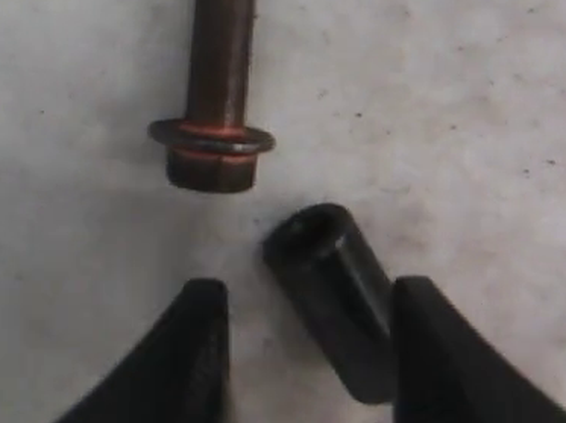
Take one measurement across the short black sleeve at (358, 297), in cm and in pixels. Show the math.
True span ~ 1.7 cm
Edge pixels: (309, 328), (388, 279)
Span in pixels = sqrt((388 - 309)**2 + (328 - 279)**2) = 93 px
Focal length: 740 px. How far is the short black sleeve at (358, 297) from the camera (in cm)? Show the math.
Distance from the camera = focal length * true span / span in pixels = 740 * 1.7 / 93 = 13.5 cm
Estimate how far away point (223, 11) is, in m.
0.110
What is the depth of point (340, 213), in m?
0.127
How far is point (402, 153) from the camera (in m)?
0.138
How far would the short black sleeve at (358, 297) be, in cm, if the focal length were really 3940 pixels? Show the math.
Distance from the camera = focal length * true span / span in pixels = 3940 * 1.7 / 93 = 72.0 cm
